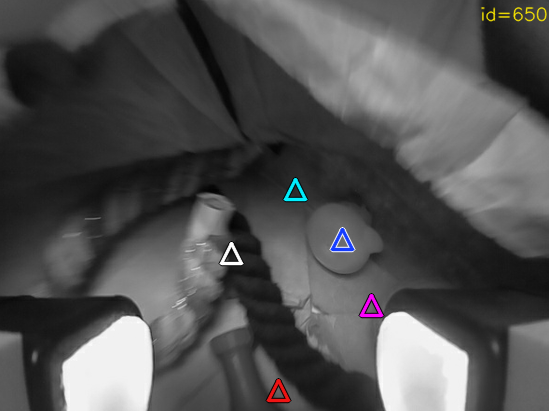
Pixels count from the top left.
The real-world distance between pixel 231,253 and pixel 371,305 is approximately 2.7 in.
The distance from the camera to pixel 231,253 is 4.7 in.
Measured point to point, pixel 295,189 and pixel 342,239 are 1.5 in apart.
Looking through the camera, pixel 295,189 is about 6.1 in away.
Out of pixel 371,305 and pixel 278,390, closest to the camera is pixel 278,390.
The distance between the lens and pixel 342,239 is 5.2 in.
